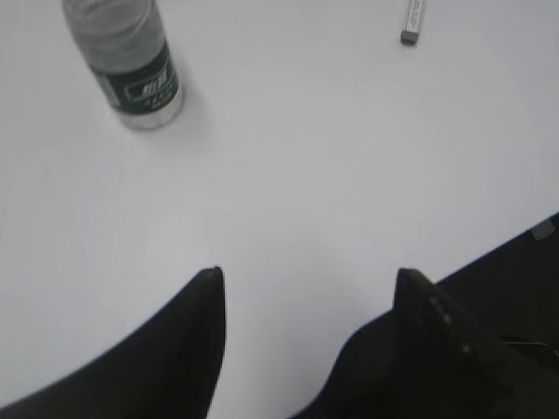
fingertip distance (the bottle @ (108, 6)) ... 24.1 cm
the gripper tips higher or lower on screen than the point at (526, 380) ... higher
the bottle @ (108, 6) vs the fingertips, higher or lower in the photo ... higher
